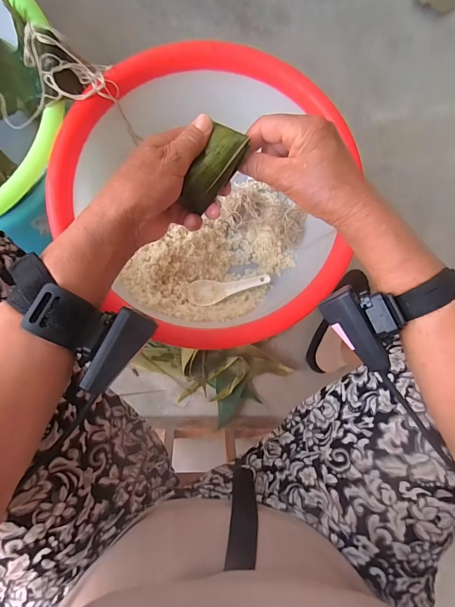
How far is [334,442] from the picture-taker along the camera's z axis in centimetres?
37.0

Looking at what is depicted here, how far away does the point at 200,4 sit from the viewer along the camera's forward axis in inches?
35.35

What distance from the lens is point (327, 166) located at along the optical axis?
0.27m

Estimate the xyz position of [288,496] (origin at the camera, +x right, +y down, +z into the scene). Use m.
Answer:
(0.063, 0.200, 0.361)

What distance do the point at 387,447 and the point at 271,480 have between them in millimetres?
136

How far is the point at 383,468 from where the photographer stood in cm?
31.9

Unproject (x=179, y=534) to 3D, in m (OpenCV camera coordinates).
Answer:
(-0.040, 0.190, 0.287)

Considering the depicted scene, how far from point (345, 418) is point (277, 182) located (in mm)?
256

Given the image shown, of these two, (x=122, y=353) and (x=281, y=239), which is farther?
(x=281, y=239)

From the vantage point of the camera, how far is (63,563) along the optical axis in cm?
29.0

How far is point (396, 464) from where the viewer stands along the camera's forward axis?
313 millimetres

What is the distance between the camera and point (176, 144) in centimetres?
28.2

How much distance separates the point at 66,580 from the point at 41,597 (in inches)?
0.82

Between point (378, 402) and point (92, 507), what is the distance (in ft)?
0.94

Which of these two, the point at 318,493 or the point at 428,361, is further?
the point at 318,493

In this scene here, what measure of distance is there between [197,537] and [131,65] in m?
0.51

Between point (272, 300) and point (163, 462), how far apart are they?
0.25m

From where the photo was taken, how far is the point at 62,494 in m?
0.29

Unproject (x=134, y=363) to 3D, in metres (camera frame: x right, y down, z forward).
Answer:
(-0.194, 0.125, 0.729)

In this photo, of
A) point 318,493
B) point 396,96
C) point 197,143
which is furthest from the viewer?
point 396,96

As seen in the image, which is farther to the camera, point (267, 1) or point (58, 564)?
point (267, 1)

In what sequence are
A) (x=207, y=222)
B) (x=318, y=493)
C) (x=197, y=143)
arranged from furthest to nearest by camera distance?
(x=207, y=222) → (x=318, y=493) → (x=197, y=143)

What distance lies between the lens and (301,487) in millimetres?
359
